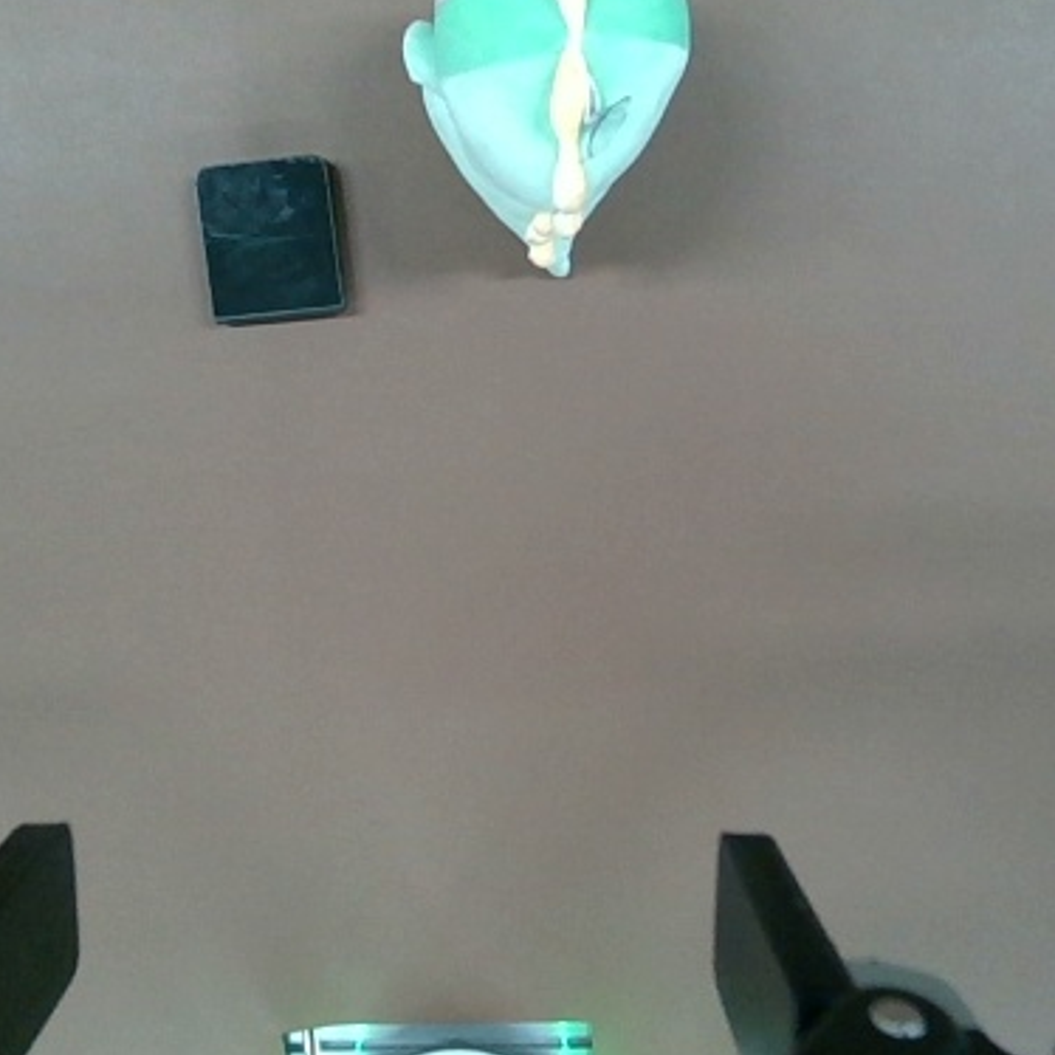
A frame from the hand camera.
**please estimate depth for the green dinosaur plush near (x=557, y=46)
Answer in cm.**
Its depth is about 40.2 cm.

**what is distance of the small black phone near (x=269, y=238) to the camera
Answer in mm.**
I'd say 588 mm.

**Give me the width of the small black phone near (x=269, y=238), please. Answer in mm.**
I'd estimate 75 mm.

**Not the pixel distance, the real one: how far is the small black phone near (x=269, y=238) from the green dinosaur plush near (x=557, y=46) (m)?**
approx 0.236 m

